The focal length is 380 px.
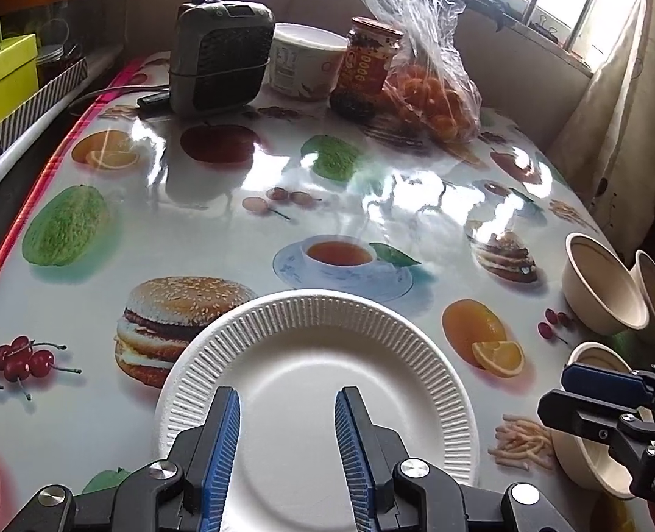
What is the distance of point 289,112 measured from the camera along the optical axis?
0.443 m

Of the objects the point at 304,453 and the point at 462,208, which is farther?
the point at 462,208

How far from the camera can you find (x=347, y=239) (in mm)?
307

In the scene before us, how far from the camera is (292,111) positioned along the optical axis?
444 mm

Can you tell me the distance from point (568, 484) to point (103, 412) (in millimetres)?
328

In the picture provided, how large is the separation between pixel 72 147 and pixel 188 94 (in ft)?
0.436

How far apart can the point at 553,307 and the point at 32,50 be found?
0.691 m

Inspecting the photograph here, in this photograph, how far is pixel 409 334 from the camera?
8.73 inches

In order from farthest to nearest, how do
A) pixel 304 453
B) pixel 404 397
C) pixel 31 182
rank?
pixel 31 182, pixel 404 397, pixel 304 453

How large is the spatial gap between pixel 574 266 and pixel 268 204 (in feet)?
0.964

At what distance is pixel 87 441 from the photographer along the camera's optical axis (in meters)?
0.155

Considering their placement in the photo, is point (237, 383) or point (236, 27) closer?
point (237, 383)

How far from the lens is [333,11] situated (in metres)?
0.587

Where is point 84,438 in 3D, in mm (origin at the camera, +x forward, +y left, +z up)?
(155, 130, -92)

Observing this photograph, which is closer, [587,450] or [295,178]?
[587,450]

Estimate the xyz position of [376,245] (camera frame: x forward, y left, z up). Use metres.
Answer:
(0.311, -0.041, 0.017)

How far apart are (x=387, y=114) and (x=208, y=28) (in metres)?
0.288

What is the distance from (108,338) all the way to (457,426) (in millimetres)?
216

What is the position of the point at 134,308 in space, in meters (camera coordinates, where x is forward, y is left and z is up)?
(0.216, 0.123, -0.025)

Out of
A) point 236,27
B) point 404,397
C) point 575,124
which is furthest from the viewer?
point 575,124

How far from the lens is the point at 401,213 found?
0.353 m

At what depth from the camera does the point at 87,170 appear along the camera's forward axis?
0.939ft

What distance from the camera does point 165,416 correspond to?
6.13 inches
